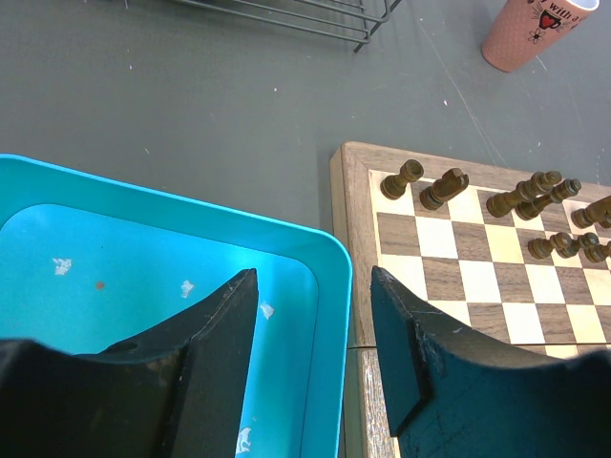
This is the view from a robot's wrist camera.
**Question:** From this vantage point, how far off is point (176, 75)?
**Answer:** approx. 27.2 cm

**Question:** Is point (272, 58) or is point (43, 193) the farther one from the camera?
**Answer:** point (272, 58)

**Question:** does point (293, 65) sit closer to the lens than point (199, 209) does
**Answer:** nope

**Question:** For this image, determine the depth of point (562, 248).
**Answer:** approx. 29.0 cm

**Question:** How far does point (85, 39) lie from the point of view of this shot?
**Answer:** approx. 25.9 cm

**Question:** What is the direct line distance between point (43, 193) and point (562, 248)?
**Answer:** approx. 35.4 cm

